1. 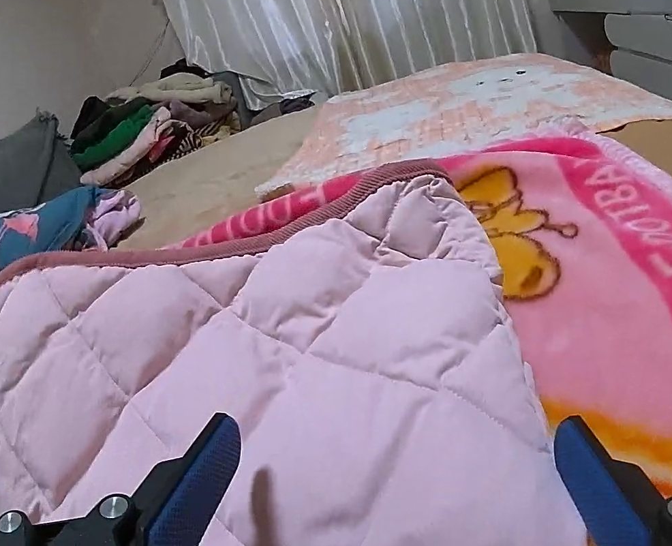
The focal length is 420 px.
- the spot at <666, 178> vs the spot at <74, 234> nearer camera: The spot at <666, 178>
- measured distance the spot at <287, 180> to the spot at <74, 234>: 543 mm
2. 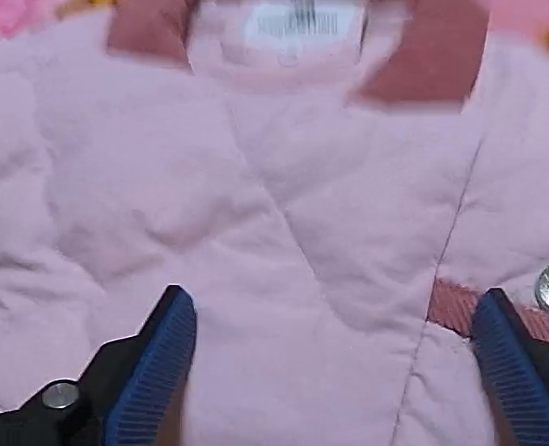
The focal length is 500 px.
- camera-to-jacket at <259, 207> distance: 158 mm
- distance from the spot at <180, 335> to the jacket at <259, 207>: 52 mm
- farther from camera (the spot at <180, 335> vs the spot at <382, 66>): The spot at <382, 66>
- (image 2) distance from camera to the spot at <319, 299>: 146 mm
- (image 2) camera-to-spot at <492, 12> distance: 304 mm
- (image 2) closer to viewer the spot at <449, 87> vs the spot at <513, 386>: The spot at <513, 386>
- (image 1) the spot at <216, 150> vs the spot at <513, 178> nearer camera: The spot at <513, 178>
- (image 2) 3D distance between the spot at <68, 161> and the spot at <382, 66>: 160 mm
